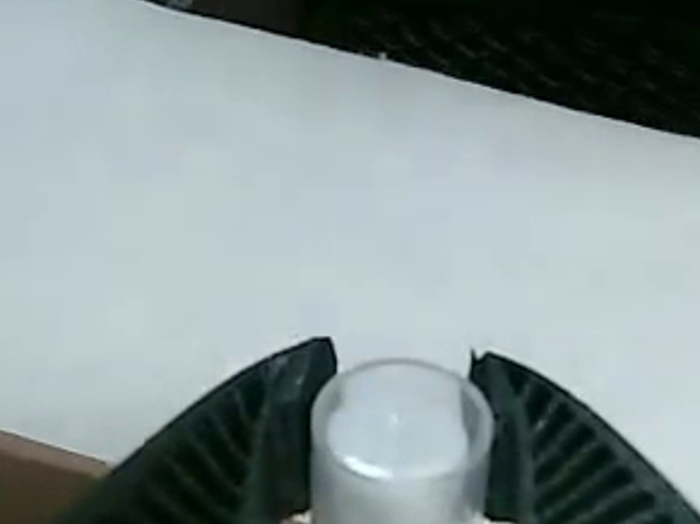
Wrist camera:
<question>Need the farther of the surface at <63, 92> and the surface at <677, 429> from the camera.
A) the surface at <677, 429> B) the surface at <63, 92></question>
<answer>B</answer>
<question>Looking at this photo, what's the depth of the surface at <30, 143>?
A) 38.0 cm B) 96.0 cm C) 152.7 cm D) 60.4 cm</question>
<answer>A</answer>
<question>Quick check: how far is the surface at <30, 143> from the surface at <6, 111>, in centimeters?</question>
<answer>2.1 cm</answer>
<question>Say which is nearer to the lens: the surface at <157, 63> or the surface at <313, 280>.
A) the surface at <313, 280> B) the surface at <157, 63></question>
<answer>A</answer>
